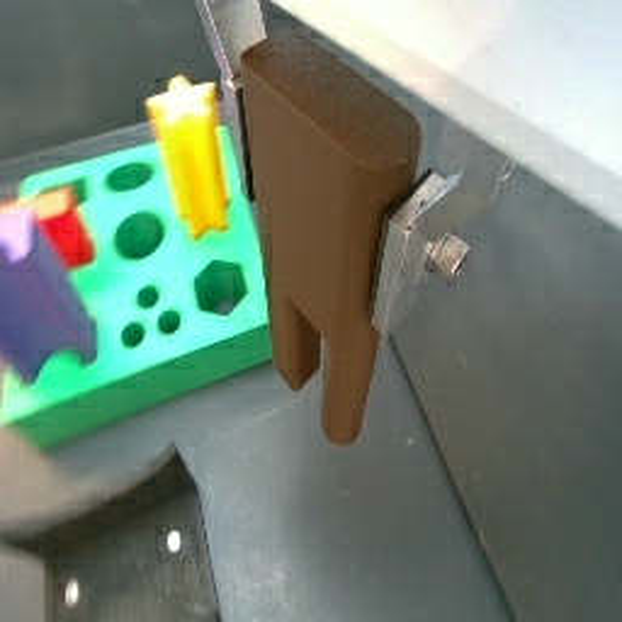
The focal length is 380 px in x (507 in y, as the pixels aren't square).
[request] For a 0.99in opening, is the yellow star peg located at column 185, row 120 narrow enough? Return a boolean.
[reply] False
